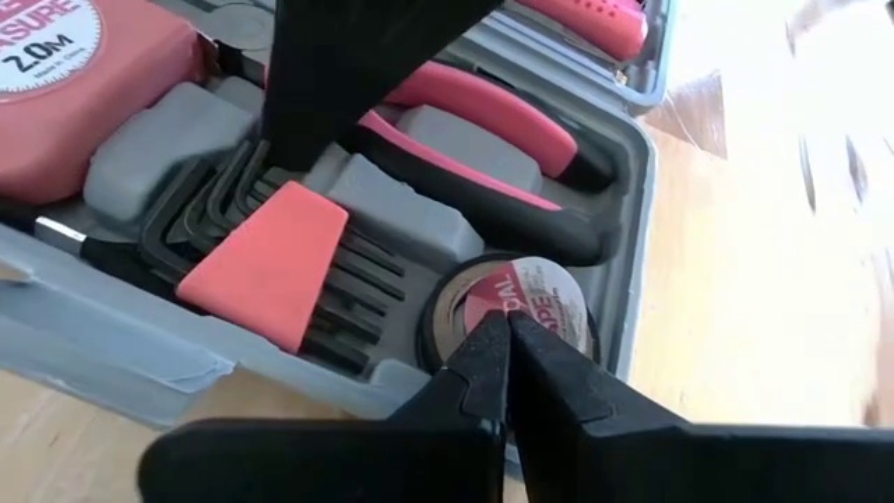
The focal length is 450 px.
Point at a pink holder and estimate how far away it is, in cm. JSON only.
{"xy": [266, 259], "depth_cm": 10.3}
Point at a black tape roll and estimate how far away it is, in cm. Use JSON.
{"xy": [538, 301], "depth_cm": 11.1}
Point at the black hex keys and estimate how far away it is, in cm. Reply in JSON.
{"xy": [252, 176], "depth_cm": 11.5}
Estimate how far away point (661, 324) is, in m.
0.146
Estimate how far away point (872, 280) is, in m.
0.190
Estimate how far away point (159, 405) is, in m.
0.091
